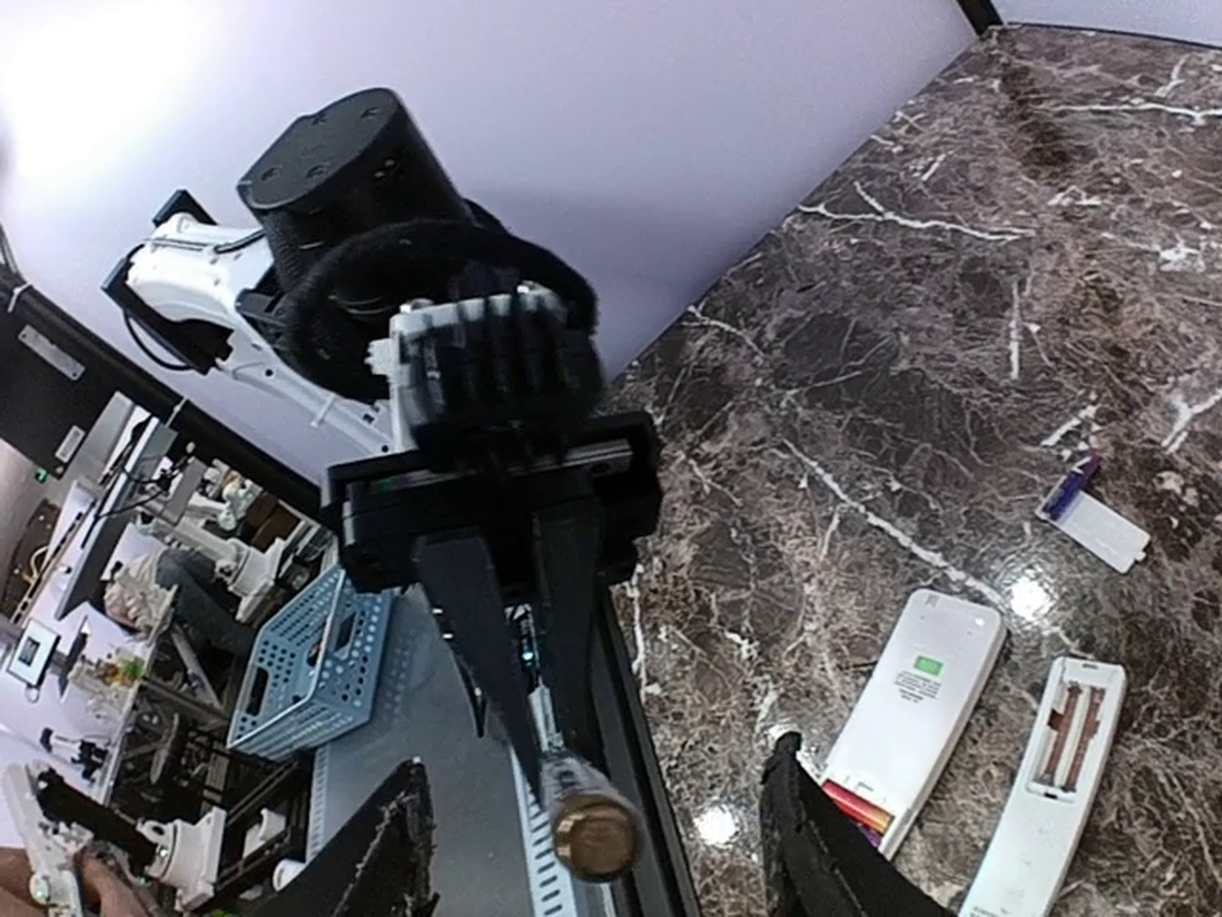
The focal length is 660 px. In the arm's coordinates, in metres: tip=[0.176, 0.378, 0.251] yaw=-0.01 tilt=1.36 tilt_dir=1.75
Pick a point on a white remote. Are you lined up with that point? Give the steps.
White remote: pixel (1033, 845)
Where the gripper would land if lowered straight down: (964, 883)
Offset right in the image ≈ 0.037 m
Offset up in the image ≈ 0.003 m
Image right, in the arm's axes = (cos(yaw), sin(yaw)) = (cos(-0.01), sin(-0.01)) = (1.000, -0.010)
Image up, in the arm's axes = (-sin(yaw), cos(yaw)) = (0.010, 1.000)
Move = offset right × image right + offset up × image up = 0.037 × (1.000, -0.010) + 0.003 × (0.010, 1.000) = (0.037, 0.003) m
Goal = tip + move = (0.176, 0.378) + (0.037, 0.003) = (0.213, 0.381) m
Length of the move = √(0.037² + 0.003²) = 0.037 m
Lined up (within 0.02 m)? 0.037 ≥ 0.02, so no
